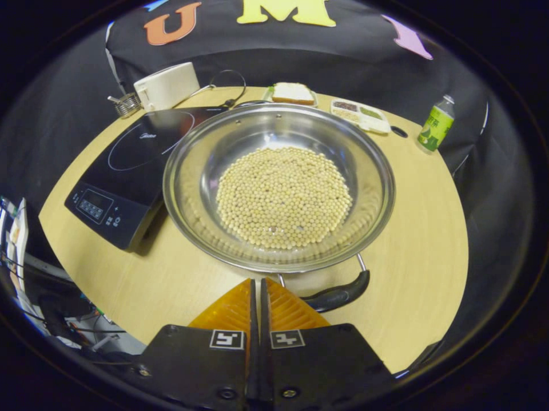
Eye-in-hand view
In camera coordinates, the divided dish located at (359, 111) has a depth of 40.6 cm.
The range from the camera to the black induction cooktop located at (128, 165) is 22.6 cm.
Seen from the camera, of pixel (394, 116) and the wide steel pot located at (208, 142) the further one is pixel (394, 116).
With pixel (293, 332) set to zero depth, pixel (204, 144) sits at 17.8 cm.
